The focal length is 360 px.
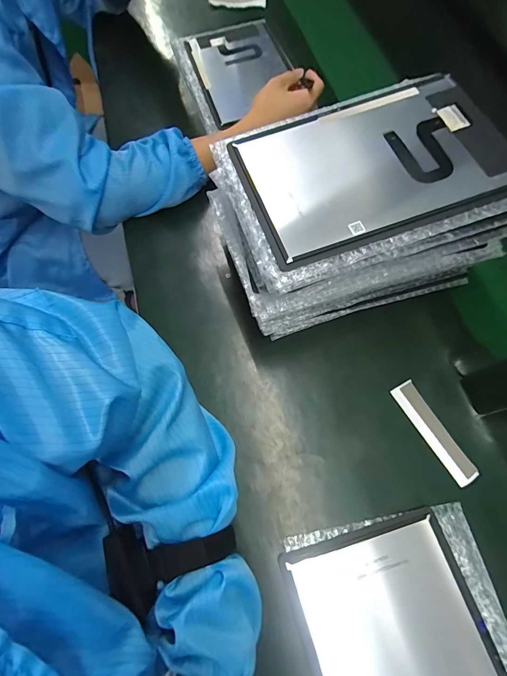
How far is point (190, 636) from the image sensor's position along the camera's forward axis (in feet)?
0.827

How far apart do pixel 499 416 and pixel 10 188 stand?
621mm

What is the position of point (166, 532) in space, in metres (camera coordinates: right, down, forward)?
(-0.068, 0.151, 0.278)

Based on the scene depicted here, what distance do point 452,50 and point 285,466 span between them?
1.514 metres

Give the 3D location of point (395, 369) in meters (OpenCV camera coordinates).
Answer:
(0.163, 0.036, 0.429)

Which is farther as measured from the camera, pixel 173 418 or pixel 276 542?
pixel 276 542

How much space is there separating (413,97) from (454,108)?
4.0 cm

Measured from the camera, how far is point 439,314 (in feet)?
1.475

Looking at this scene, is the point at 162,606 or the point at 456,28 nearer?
the point at 162,606

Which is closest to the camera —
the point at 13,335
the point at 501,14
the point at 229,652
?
the point at 13,335

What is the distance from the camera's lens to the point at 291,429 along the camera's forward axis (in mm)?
407

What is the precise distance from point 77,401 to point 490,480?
1.344 ft

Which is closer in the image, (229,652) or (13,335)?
(13,335)

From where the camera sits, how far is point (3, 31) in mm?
315

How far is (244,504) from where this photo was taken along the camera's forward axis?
1.228 feet

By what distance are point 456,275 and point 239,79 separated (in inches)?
19.27

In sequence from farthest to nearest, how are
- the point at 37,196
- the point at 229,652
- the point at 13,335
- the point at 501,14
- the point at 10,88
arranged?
the point at 501,14, the point at 37,196, the point at 10,88, the point at 229,652, the point at 13,335

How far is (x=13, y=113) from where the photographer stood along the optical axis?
0.344 m

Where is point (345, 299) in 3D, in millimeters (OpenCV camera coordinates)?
(103, -44, 417)

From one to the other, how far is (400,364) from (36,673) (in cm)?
40.3

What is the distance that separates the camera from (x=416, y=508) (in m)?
0.380

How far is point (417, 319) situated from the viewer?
1.470ft

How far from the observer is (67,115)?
0.388 m
